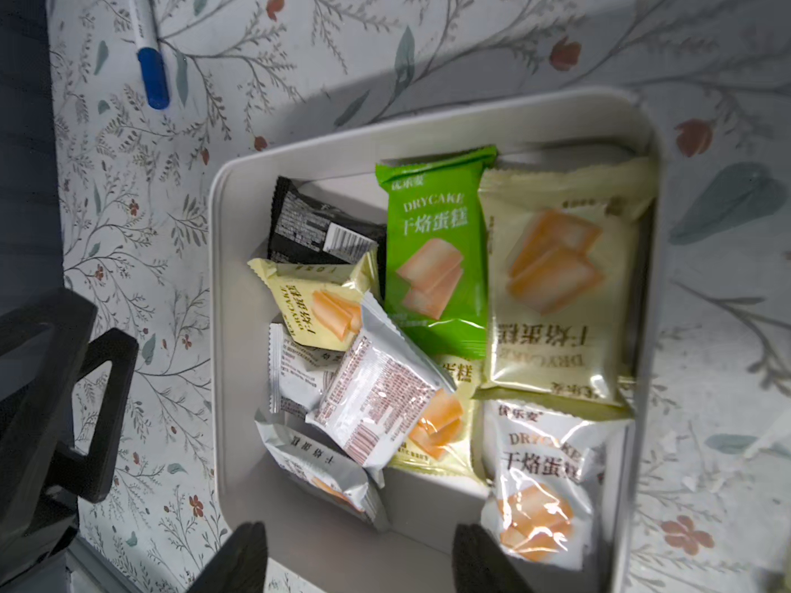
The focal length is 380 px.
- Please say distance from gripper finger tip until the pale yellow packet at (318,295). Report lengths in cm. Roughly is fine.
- 11 cm
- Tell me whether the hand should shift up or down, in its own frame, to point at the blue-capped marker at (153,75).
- up
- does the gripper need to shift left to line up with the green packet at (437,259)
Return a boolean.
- false
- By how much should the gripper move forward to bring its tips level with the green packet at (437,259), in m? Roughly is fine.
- 0.09 m
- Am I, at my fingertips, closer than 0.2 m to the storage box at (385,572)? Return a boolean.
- true
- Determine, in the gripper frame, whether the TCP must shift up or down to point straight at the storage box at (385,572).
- down
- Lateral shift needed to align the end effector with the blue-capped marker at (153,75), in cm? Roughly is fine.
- 16 cm to the left
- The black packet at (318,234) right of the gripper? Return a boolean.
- false
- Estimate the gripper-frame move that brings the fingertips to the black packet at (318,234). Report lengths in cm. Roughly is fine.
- 3 cm to the left, 4 cm up, 14 cm forward
